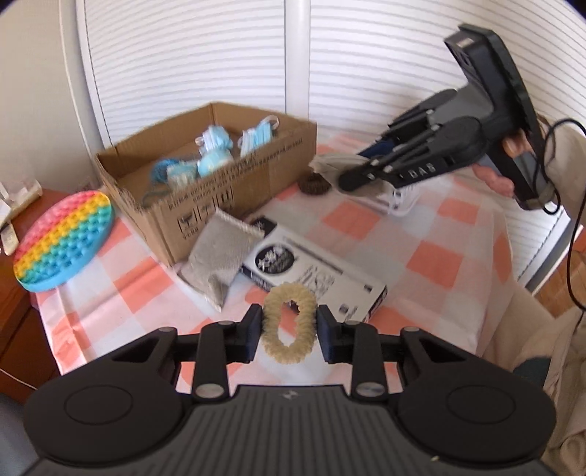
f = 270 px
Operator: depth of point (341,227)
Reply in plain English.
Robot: The estimated depth of point (341,227) from the camera is 31.6cm.
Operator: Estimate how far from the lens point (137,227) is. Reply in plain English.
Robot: In this image, the depth of point (137,227) is roughly 27.8cm.
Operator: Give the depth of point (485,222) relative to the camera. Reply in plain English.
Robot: In this image, the depth of point (485,222) is roughly 31.3cm.
